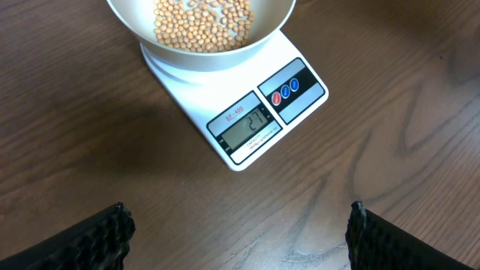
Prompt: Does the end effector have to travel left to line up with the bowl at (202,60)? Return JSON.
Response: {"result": true}

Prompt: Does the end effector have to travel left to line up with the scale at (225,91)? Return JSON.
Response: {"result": true}

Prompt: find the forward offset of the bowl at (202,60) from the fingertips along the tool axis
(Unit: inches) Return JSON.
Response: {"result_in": 5.4}

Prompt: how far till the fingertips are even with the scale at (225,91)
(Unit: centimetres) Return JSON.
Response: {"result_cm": 19.5}

